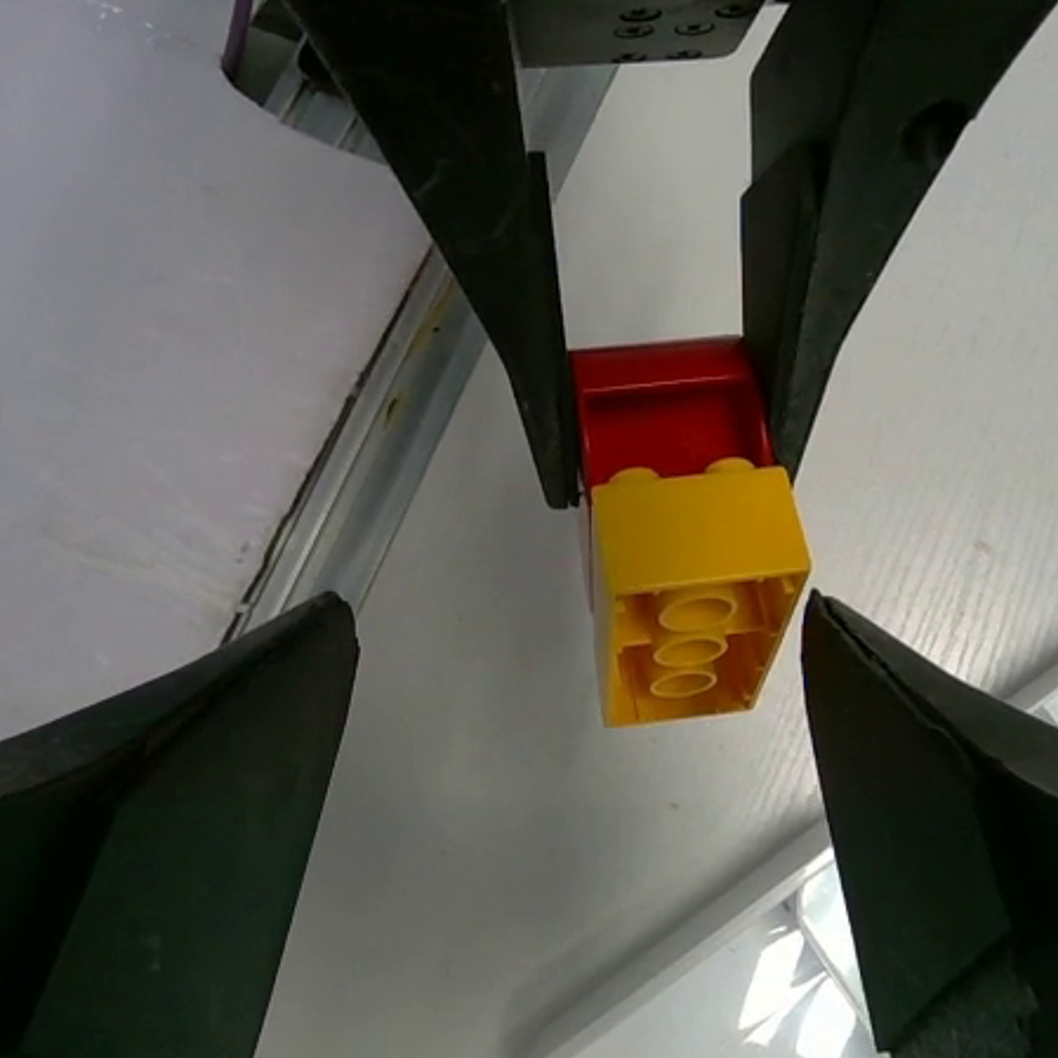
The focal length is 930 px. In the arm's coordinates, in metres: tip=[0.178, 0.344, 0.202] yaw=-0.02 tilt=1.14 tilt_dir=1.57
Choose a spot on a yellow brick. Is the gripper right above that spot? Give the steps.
Yellow brick: at (698, 583)
Where the gripper would land: (579, 622)
Offset right in the image ≈ 0.019 m
Offset up in the image ≈ 0.004 m
Image right, in the arm's axes = (cos(yaw), sin(yaw)) = (cos(-0.02), sin(-0.02)) = (1.000, -0.020)
Image up, in the arm's axes = (-sin(yaw), cos(yaw)) = (0.020, 1.000)
Move = offset right × image right + offset up × image up = 0.019 × (1.000, -0.020) + 0.004 × (0.020, 1.000) = (0.019, 0.004) m
Target = tip + move = (0.178, 0.344) + (0.019, 0.004) = (0.197, 0.348) m
Distance to move = √(0.019² + 0.004²) = 0.019 m
Lined up (within 0.02 m)? 0.019 < 0.02, so yes
